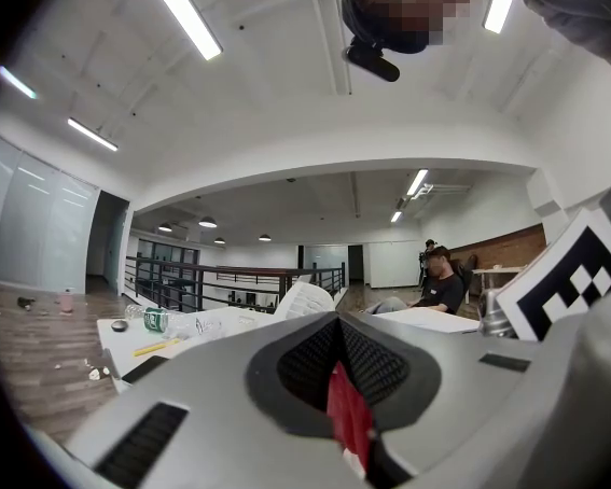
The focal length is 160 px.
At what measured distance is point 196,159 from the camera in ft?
8.102

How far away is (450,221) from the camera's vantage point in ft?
11.145

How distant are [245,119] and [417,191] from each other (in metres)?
3.856

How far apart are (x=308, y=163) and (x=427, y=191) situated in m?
3.028

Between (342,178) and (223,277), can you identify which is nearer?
(342,178)

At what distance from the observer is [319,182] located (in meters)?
4.155

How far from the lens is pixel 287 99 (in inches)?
75.60

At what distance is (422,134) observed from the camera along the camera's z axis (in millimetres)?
1260

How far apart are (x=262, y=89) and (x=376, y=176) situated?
319.8cm

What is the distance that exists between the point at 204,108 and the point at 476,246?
632.5 centimetres

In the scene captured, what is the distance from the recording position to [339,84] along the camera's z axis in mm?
1549

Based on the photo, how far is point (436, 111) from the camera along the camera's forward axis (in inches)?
47.24

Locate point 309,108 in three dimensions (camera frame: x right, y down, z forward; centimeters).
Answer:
(-1.3, -187.6, 179.6)

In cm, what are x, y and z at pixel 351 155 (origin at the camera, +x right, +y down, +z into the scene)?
(47.3, -95.4, 151.7)

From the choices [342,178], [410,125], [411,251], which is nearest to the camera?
[410,125]

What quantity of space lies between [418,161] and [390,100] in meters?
1.013

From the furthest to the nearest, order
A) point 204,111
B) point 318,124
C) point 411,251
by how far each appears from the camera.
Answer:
1. point 411,251
2. point 204,111
3. point 318,124

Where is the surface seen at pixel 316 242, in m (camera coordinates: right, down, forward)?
(0.397, -0.059, 5.961)

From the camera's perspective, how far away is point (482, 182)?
195.5 centimetres

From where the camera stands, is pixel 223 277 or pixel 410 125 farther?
pixel 223 277

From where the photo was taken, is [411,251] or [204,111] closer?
[204,111]

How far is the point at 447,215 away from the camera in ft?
11.600

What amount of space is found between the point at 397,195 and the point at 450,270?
13.391ft
